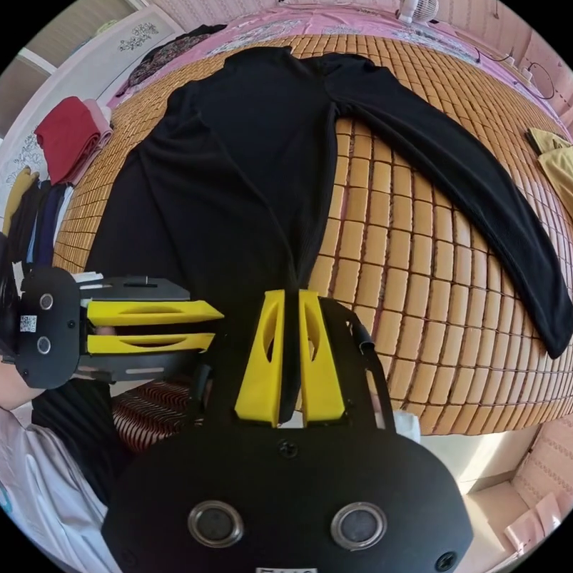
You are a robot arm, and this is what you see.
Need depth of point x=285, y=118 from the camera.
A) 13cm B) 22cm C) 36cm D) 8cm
B
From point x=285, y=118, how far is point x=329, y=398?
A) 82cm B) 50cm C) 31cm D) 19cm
C
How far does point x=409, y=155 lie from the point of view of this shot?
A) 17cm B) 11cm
A
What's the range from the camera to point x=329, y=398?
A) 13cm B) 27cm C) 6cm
C
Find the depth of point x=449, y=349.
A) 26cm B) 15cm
B
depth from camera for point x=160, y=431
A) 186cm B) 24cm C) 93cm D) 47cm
B
